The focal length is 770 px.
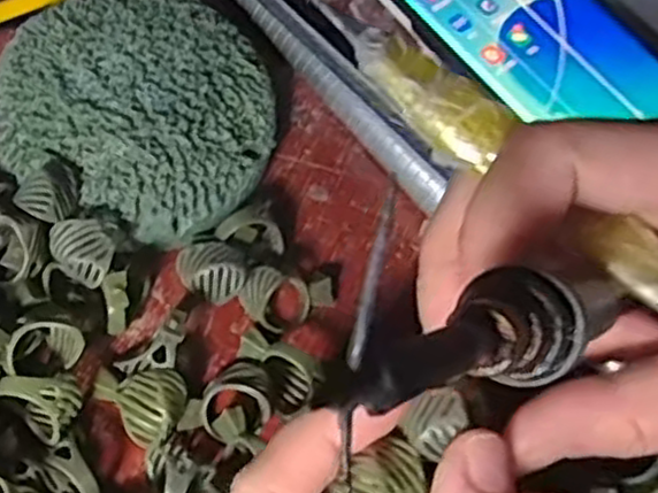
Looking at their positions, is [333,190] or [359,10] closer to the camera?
[333,190]

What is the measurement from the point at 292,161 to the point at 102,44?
0.086m

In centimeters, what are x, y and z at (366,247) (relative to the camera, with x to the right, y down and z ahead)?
(1.1, 0.0, 30.3)

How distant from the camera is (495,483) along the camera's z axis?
192 millimetres

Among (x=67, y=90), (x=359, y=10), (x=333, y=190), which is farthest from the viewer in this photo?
(x=359, y=10)

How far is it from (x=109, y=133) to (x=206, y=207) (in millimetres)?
42

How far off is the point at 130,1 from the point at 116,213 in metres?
0.089

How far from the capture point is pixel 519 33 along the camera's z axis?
0.349 meters

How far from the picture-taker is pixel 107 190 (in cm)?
25.3

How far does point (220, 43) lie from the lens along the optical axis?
11.38 inches

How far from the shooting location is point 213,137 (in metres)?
0.272

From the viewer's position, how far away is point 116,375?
0.245 m

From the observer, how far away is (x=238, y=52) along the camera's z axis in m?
0.291

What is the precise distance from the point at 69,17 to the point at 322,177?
0.115 metres

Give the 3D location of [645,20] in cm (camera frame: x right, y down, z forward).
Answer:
(12.5, -9.6, 37.4)

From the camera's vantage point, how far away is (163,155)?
26.3cm

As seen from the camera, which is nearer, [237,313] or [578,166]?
[578,166]

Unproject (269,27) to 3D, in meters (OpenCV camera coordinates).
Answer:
(-0.025, -0.089, 0.317)

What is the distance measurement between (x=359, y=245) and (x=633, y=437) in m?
0.118

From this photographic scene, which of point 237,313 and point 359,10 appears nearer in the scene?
point 237,313

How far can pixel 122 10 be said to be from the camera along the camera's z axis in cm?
28.2

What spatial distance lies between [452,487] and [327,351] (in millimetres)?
100

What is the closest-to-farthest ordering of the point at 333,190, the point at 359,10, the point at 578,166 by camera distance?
the point at 578,166, the point at 333,190, the point at 359,10
